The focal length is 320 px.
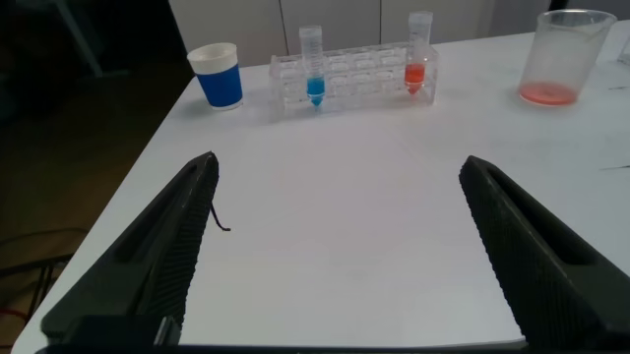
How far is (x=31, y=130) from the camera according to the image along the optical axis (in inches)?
92.34

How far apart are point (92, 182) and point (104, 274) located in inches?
82.03

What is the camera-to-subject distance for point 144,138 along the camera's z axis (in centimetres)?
207.8

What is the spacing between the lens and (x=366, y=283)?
0.881 ft

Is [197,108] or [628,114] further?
[197,108]

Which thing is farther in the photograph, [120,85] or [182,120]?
[120,85]

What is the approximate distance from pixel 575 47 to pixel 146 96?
9.085 ft

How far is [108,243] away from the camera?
0.338 meters

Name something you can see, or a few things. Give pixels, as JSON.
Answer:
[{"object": "beaker", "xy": [561, 57]}]

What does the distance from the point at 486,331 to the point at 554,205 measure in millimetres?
159

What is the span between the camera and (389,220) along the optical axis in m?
0.316

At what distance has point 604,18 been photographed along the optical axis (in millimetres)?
383

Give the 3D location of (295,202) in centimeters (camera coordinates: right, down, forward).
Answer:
(-1.4, 2.9, 35.1)

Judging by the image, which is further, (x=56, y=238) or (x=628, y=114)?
(x=56, y=238)

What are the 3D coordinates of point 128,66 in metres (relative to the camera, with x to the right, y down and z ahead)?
(-1.827, -1.110, 3.197)

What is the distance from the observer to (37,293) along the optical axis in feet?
3.658

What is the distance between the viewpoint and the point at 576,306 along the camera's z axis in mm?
64

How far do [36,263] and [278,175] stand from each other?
1173mm
